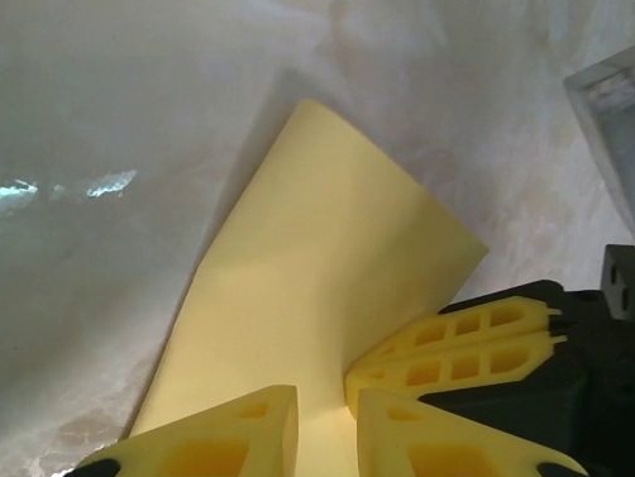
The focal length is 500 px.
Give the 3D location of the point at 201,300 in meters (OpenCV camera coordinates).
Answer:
(-0.027, 0.015, 0.119)

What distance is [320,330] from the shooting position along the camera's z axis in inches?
5.73

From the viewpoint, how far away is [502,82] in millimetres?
204

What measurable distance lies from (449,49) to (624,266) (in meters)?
0.093

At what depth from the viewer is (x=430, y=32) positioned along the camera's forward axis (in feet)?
0.549

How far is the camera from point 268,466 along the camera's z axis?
6.4 centimetres

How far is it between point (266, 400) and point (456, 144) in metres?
0.134

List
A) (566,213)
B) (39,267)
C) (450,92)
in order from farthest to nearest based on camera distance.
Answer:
(566,213) > (450,92) > (39,267)

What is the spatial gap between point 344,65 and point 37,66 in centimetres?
8.1

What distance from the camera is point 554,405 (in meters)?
0.104

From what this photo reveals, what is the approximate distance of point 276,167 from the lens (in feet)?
0.422

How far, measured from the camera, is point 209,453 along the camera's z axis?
0.240 ft

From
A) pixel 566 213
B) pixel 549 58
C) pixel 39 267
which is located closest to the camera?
pixel 39 267

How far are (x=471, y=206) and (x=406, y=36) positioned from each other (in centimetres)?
7.3

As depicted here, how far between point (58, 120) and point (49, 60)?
1.1cm

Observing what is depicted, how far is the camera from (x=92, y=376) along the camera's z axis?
0.344ft

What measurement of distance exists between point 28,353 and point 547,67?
0.236 metres

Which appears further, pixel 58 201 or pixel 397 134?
pixel 397 134

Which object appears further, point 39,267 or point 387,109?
point 387,109

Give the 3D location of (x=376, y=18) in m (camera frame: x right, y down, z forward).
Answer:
(0.018, -0.067, 0.149)

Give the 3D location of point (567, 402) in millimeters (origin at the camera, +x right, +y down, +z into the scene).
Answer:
(52, 34, 103)

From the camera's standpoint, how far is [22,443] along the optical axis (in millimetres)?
97
